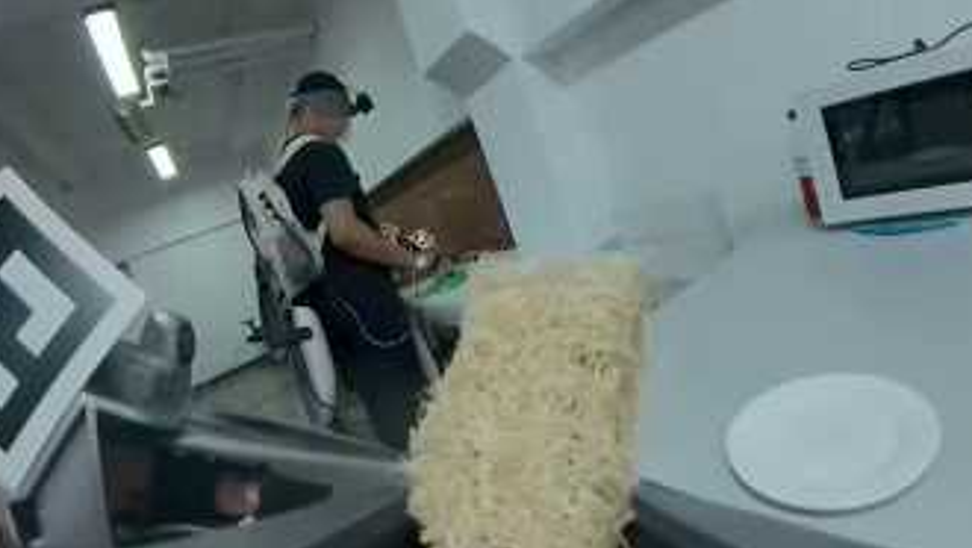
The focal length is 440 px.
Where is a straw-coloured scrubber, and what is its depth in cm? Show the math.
Location: (531, 419)
Endpoints: (422, 416), (636, 435)
Apparent span = √((636 − 422)² + (435 − 416)²) = 215 px
Real span ≈ 5.1 cm
Distance from the camera = focal length × real span ÷ apparent span = 440 × 5.1 ÷ 215 = 10.4 cm
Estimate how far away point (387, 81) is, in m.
2.710
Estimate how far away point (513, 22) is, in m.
1.625
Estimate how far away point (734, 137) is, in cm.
124.4
